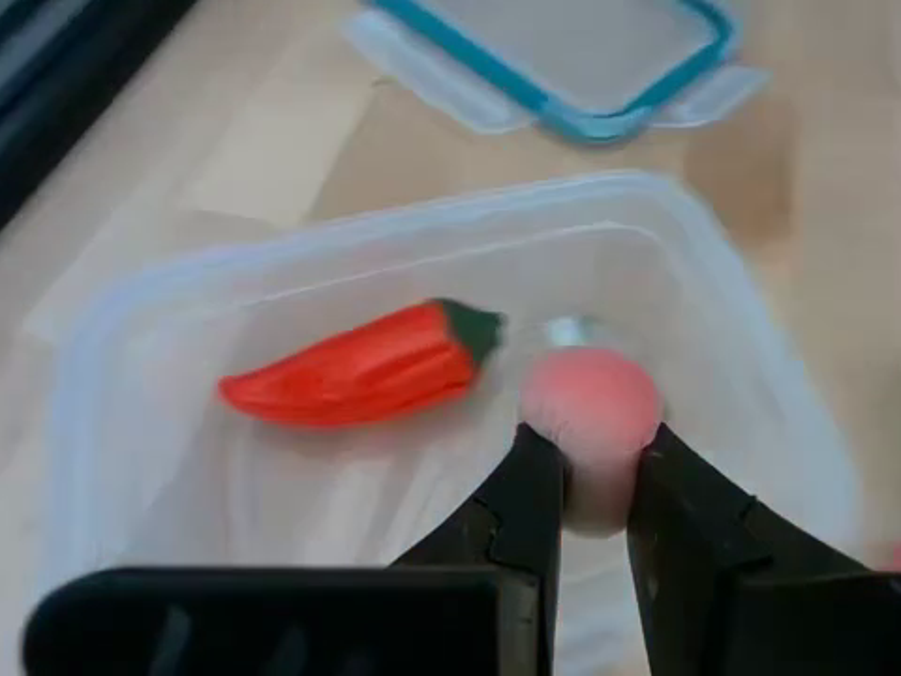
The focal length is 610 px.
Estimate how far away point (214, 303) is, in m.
0.170
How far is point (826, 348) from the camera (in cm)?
22.2
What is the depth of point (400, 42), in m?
0.278
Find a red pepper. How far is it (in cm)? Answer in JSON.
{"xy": [355, 367], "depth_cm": 17.5}
